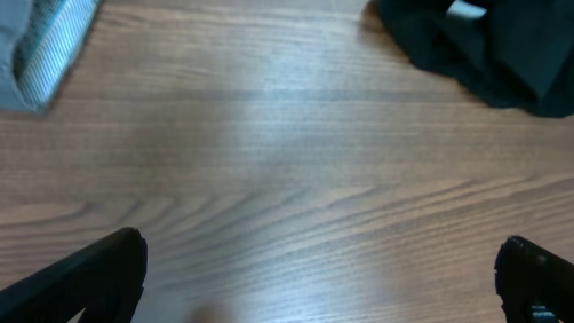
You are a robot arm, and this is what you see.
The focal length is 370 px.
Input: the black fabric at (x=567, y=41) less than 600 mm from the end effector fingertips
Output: Yes.
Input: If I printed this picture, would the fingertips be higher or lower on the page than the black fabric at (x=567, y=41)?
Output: Lower.
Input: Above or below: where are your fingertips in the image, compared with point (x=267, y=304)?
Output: Above.
